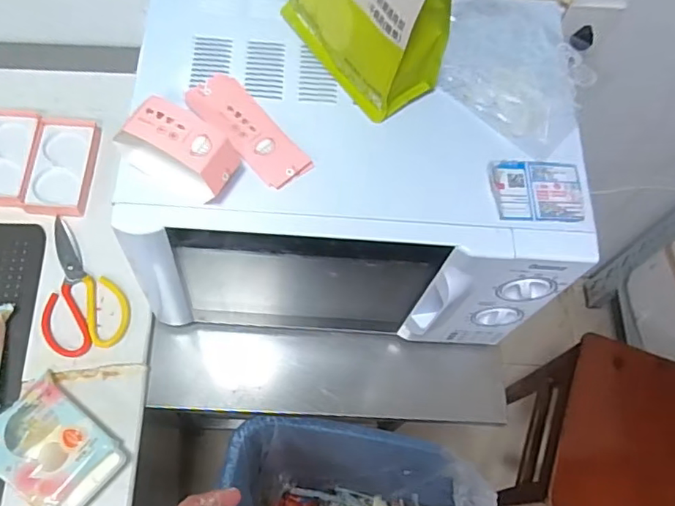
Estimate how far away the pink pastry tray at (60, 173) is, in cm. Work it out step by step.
Opposite edges: (74, 119), (51, 215)
True size ≈ 14.0 cm
Apparent size = √((74 − 51)² + (215 − 119)²) = 99 px
Focal length ≈ 550 px
Depth = focal length × true size / apparent size = 550 × 14.0 / 99 = 77.8 cm
